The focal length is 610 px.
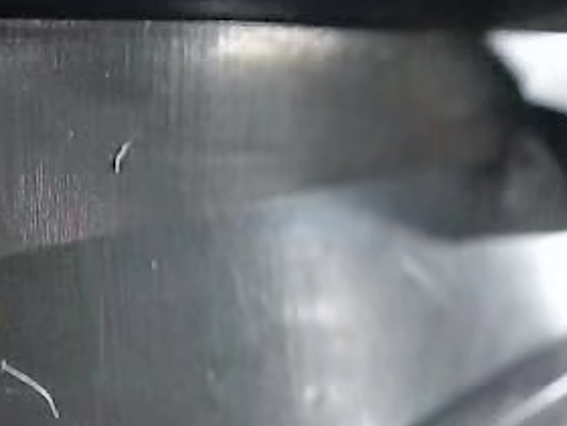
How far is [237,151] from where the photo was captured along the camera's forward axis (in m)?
0.109

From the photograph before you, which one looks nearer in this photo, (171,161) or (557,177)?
(171,161)

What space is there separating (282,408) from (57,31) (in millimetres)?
67

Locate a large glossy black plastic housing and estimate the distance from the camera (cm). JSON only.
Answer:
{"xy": [187, 347], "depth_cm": 10.4}

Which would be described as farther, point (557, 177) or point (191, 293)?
point (557, 177)

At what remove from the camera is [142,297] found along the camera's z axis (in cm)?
10.7

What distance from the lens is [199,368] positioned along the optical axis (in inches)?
4.02

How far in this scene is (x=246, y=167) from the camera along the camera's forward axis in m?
0.109

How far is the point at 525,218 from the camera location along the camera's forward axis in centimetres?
13.2

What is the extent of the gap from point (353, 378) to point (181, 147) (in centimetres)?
4.8

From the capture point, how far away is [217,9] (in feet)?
0.389

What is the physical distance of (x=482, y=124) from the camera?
127 millimetres

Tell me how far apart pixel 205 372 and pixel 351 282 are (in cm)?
2.8

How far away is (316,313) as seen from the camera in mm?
108

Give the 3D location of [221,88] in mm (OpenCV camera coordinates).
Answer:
(-10, -21, 111)

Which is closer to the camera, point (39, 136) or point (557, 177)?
point (39, 136)

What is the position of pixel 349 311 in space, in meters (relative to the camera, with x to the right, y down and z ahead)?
(0.012, 0.018, 0.110)

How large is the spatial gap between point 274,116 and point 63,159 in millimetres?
33
